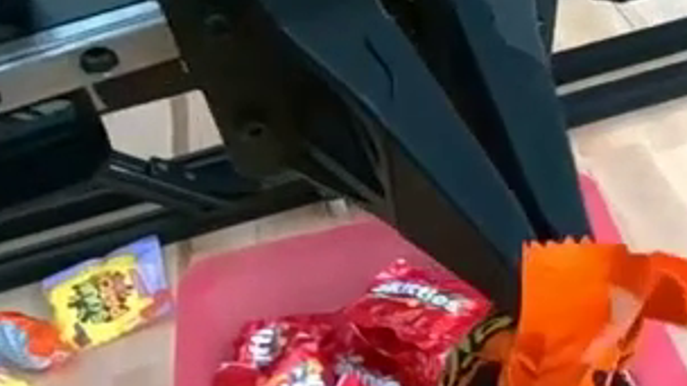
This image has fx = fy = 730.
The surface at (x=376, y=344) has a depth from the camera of 0.407 m.
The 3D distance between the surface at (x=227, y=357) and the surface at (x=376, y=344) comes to 0.097 m.
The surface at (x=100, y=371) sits 0.502 m from the camera.
